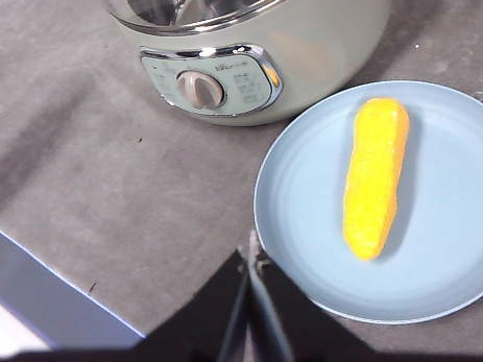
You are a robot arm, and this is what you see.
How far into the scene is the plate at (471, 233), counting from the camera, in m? 0.330
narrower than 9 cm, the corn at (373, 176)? Yes
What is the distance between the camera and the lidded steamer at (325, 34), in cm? 36.4
